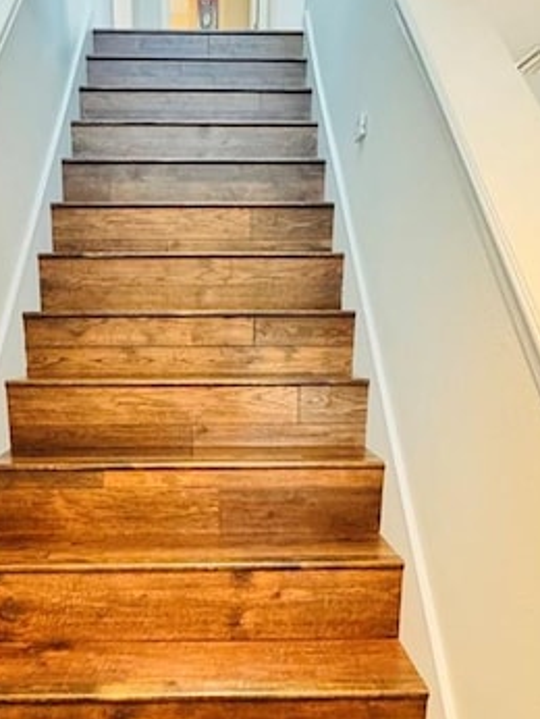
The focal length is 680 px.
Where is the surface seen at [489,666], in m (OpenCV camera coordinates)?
(0.35, 0.50, 1.05)

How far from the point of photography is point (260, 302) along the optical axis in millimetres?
2339

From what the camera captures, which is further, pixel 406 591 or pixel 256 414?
pixel 256 414

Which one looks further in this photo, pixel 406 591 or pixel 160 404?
pixel 160 404

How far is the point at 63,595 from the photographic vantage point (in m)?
1.41

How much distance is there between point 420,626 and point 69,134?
2.42 m

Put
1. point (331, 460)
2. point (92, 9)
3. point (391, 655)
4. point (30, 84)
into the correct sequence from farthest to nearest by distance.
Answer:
point (92, 9) > point (30, 84) > point (331, 460) > point (391, 655)

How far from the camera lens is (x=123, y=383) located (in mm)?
1905

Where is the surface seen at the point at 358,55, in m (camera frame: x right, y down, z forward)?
(0.26, -0.89, 2.40)

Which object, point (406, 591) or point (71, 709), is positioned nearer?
point (71, 709)

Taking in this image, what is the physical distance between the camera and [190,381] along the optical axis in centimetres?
195

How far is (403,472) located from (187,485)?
0.52m

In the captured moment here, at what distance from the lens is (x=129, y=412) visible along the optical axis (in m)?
1.89

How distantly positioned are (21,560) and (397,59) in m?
1.50

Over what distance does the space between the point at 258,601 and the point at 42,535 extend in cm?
58

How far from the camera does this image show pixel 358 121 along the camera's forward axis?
2.35 meters

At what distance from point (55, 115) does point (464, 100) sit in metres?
1.84

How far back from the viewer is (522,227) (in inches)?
42.6

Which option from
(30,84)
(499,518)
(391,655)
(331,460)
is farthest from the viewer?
(30,84)

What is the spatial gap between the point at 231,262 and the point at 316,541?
104cm

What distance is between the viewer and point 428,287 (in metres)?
1.51

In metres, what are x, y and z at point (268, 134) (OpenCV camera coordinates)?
(-0.02, -0.86, 3.07)

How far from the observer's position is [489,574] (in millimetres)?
1091
